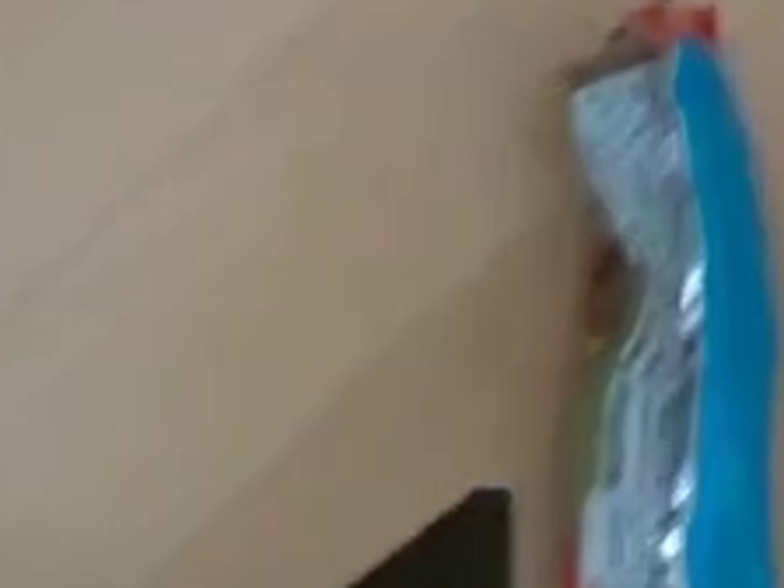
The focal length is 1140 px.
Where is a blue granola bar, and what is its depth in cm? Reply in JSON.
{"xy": [666, 411], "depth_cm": 18.7}
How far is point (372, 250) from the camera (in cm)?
20.3
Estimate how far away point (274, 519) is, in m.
0.205
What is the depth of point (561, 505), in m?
0.215
